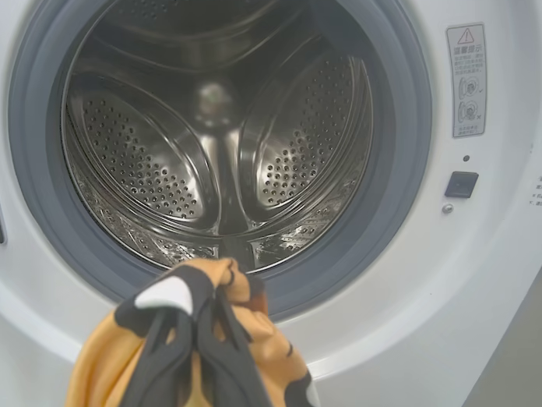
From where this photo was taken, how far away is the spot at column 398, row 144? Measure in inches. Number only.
12.6
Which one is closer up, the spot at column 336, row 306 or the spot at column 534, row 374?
spot at column 336, row 306
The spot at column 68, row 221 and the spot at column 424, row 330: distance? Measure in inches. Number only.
13.6
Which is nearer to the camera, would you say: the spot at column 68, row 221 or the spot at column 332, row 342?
spot at column 68, row 221
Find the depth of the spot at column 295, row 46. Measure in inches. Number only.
21.2
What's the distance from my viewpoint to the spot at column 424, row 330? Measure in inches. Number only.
15.2
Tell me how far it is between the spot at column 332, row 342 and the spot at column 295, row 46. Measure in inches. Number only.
15.1
